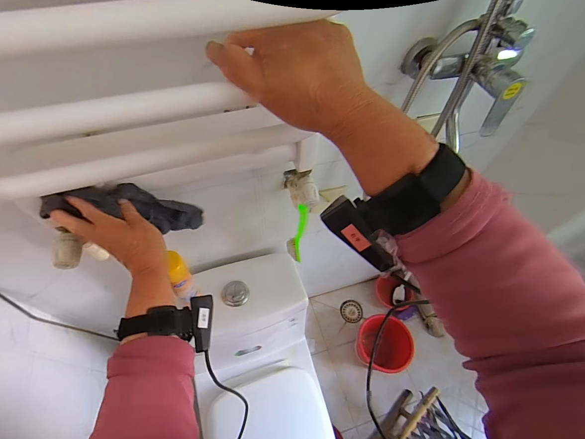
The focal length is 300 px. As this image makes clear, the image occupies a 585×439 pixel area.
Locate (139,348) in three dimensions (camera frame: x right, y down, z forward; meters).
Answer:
(-0.165, 0.139, 0.327)

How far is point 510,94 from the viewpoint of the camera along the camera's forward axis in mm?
438

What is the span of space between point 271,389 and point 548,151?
1005mm

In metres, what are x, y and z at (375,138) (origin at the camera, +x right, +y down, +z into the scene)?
(0.057, -0.056, 0.209)

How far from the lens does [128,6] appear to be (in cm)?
17.2

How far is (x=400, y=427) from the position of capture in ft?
3.41

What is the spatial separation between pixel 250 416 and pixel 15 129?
2.888 feet

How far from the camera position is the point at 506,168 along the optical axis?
925 mm

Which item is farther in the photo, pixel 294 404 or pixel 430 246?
pixel 294 404

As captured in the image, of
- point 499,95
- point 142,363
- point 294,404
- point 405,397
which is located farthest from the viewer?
point 405,397

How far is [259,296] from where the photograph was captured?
2.800 feet

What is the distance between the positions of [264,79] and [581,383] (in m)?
0.27

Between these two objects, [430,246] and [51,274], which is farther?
[51,274]

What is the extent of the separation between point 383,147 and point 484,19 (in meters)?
0.37

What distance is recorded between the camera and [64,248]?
1.430 feet

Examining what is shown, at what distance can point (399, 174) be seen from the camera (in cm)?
21.0

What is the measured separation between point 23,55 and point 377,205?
24.2cm

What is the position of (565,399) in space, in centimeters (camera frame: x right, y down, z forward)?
(15.3, 10.1, 16.9)

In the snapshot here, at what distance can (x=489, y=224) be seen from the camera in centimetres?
19.6

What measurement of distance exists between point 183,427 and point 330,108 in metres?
0.34

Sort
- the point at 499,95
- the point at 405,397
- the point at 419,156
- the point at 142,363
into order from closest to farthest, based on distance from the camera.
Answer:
the point at 419,156 < the point at 142,363 < the point at 499,95 < the point at 405,397

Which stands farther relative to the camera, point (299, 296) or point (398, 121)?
point (299, 296)

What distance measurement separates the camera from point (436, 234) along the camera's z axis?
0.20 m
